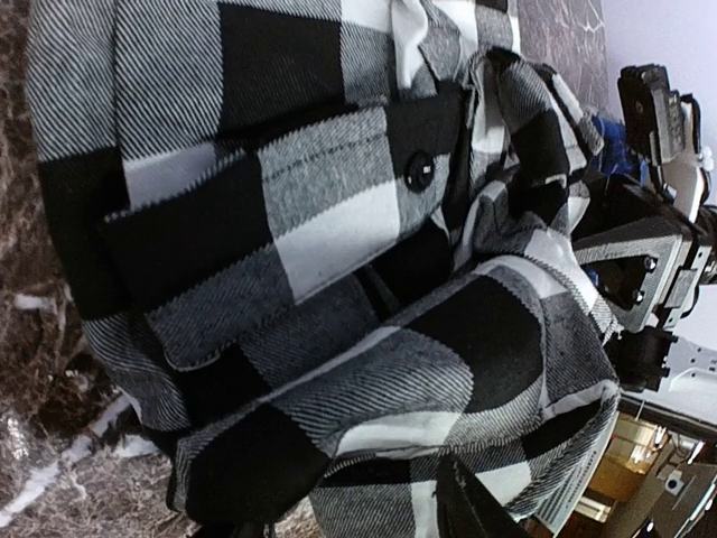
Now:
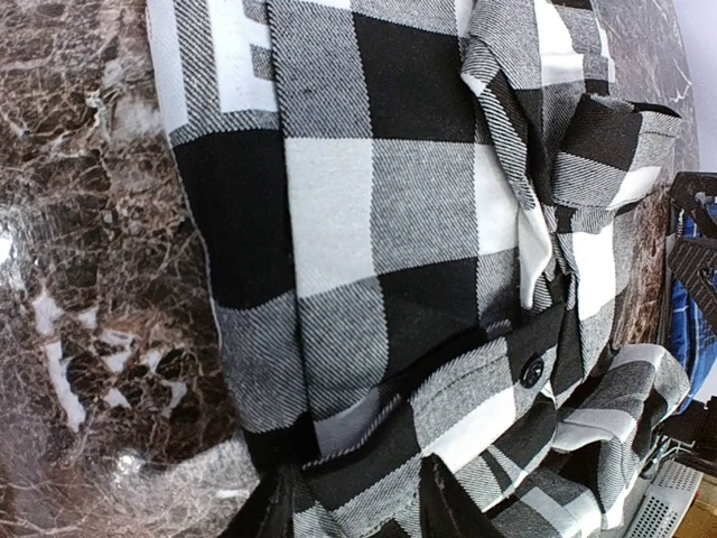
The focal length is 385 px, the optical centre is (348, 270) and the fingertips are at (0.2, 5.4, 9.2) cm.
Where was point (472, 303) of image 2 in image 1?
[335, 70]
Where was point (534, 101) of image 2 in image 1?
out of view
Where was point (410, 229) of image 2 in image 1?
out of view
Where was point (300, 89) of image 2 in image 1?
out of view
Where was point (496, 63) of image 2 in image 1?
out of view
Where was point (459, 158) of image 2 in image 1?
out of view
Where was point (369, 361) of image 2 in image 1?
[200, 101]
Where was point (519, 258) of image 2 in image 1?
[393, 42]
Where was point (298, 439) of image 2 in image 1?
[102, 192]
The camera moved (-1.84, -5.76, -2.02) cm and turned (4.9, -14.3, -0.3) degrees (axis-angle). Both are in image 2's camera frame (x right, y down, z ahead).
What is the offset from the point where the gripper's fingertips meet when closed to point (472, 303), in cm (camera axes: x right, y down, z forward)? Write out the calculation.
Match in image 1: (335, 70)
Lens distortion: large, but it mostly cancels out here
Without the rotation = (335, 70) rotated by (-4.9, 14.3, 0.3) degrees = (432, 106)
Disparity in y = 106 - 303 = -197 px
Pixels from centre = 106 - 270 = -164 px
Depth = (focal length * move down - pixels from centre * move ahead) / disparity = (385 * (-5.76) - (-164) * (-2.02)) / (-197) = (-2217.6 - 331.28) / (-197) = -2548.88 / (-197) = 12.9 cm
Right of the camera = (x - centre x) * depth / focal length = (472 - 348) * 12.9 / 385 = 4.2 cm
Down from the camera = (y - centre y) * depth / focal length = (303 - 270) * 12.9 / 385 = 1.1 cm
Offset = (right, down, depth) - fingertips = (4.2, 1.1, 12.9) - (0.2, 5.4, 9.2) = (4.0, -4.3, 3.7) cm
Is that point where the fingertips would close? no
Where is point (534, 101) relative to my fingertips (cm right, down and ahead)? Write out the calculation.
Match in image 1: out of view, so can't triangulate
Estimated depth ~ 9.9 cm
Right of the camera ~ 5.6 cm
Down from the camera ~ -5.1 cm
Offset = (right, down, depth) - fingertips = (5.6, -5.1, 9.9) - (0.2, 5.4, 9.2) = (5.4, -10.5, 0.7) cm
Is that point where the fingertips would close? no
